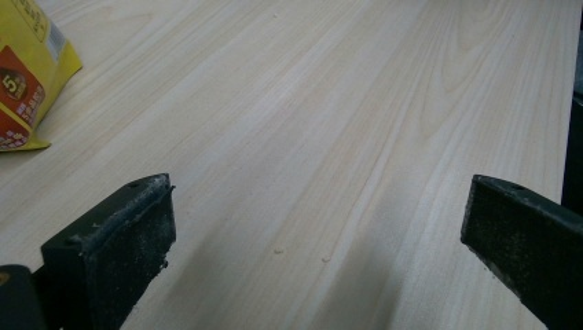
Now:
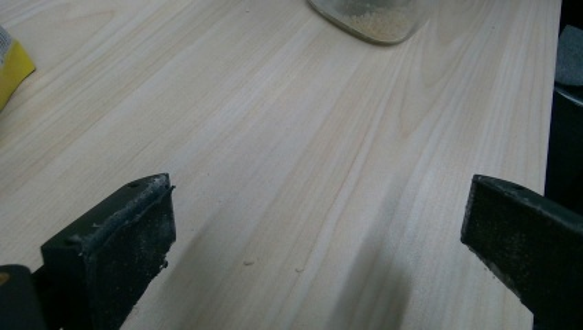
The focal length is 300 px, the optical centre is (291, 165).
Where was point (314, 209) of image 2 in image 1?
[339, 204]
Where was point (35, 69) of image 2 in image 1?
[81, 66]
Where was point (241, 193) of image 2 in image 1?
[271, 186]
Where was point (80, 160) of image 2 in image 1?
[123, 151]
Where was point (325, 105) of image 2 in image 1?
[349, 106]
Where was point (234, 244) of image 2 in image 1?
[265, 233]
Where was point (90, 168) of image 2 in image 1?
[132, 159]
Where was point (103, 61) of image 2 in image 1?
[142, 60]
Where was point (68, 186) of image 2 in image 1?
[112, 174]
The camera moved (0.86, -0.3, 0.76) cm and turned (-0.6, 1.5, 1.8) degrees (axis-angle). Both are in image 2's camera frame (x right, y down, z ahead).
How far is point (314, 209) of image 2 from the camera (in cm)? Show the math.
In image 1: (339, 204)
Lens distortion: small
With the camera's turn undone = (339, 204) rotated by (0.6, -1.5, -1.8) degrees = (332, 199)
Parallax in x = 332 - 314 = 18 px
Pixels from centre = 332 - 291 = 41 px
Depth = (focal length * move right - pixels from centre * move ahead) / parallax = (300 * 0.86 - 41 * 0.76) / 18 = (258 - 31.16) / 18 = 226.84 / 18 = 12.6 cm
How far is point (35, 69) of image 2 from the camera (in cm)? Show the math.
In image 1: (81, 66)
Lens distortion: small
With the camera's turn undone = (81, 66) rotated by (0.6, -1.5, -1.8) degrees = (65, 67)
Parallax in x = 65 - 35 = 30 px
Pixels from centre = 65 - 291 = -226 px
Depth = (focal length * move right - pixels from centre * move ahead) / parallax = (300 * 0.86 - (-226) * 0.76) / 30 = (258 - (-171.76)) / 30 = 429.76 / 30 = 14.3 cm
